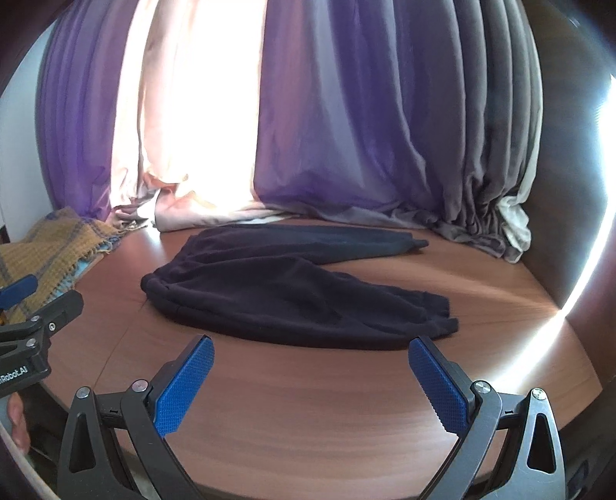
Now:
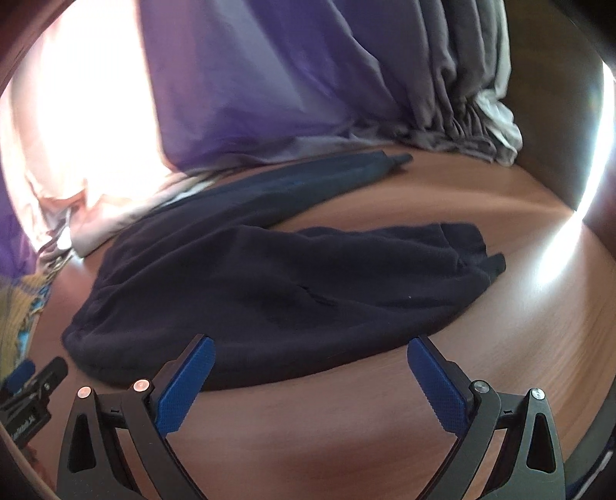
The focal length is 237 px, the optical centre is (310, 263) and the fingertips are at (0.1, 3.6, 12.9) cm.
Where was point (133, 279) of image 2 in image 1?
[215, 264]
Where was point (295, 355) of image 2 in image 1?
[308, 333]
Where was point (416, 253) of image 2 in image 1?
[398, 304]
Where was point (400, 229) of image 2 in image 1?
[395, 288]
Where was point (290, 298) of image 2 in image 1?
[315, 305]
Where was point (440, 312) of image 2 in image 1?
[399, 337]
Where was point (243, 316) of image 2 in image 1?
[284, 306]
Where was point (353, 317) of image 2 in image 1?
[348, 325]
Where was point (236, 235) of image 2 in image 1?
[295, 262]
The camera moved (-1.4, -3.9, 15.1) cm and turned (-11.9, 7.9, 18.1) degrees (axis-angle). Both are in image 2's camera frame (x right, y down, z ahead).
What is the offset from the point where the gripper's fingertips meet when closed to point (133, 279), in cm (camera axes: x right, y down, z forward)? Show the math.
Same point in image 1: (215, 264)
Lens distortion: too large to triangulate
Estimated depth ≈ 21.7 cm
Right of the camera ≈ -20.4 cm
Down from the camera ≈ 1.8 cm
Offset = (right, down, depth) − fingertips = (-20.4, 1.8, 21.7) − (0.1, 3.6, 12.9) = (-20.5, -1.8, 8.8) cm
Between the fingers? no
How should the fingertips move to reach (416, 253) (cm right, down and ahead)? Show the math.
Same point in image 1: (398, 304)
Lens distortion: small
Without the rotation = (398, 304) rotated by (11.9, -7.9, -18.1) degrees = (363, 231)
Parallax in x = 363 − 416 = -53 px
Pixels from centre = 363 − 310 = 53 px
Depth = (focal length × move right − pixels from centre × move ahead) ÷ parallax = (237 × (-1.4) − 53 × 15.1) ÷ (-53) = (-331.8 − 800.3) ÷ (-53) = -1132.1 ÷ (-53) = 21.4 cm
Right of the camera ≈ 10.3 cm
Down from the camera ≈ -1.0 cm
Offset = (right, down, depth) − fingertips = (10.3, -1.0, 21.4) − (0.1, 3.6, 12.9) = (10.2, -4.6, 8.5) cm
Between the fingers? no
